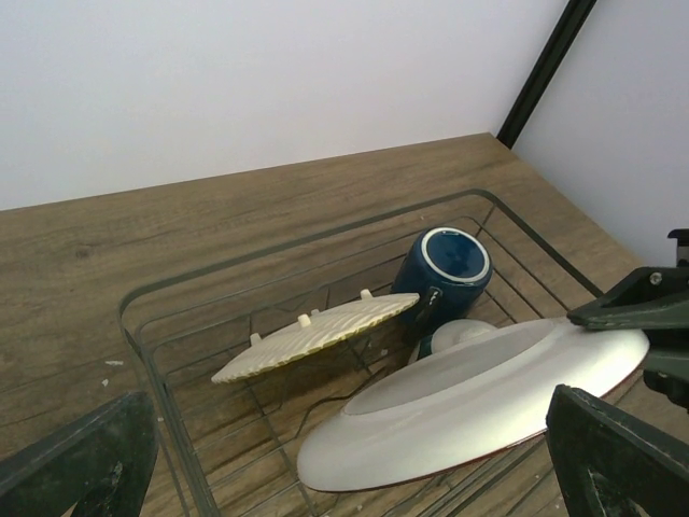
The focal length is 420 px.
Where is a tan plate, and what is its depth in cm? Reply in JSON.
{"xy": [317, 331], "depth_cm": 28.7}
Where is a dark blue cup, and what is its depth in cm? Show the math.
Pixel: (446, 268)
Opposite edges: (409, 323), (470, 235)
Size in pixels = sqrt((470 - 409)**2 + (323 - 235)**2) = 107 px
Actual size ~ 11.2 cm
Depth = focal length * actual size / size in pixels = 420 * 11.2 / 107 = 44.0 cm
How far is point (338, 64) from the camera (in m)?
0.554
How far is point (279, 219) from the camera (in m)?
0.554
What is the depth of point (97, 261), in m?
0.452
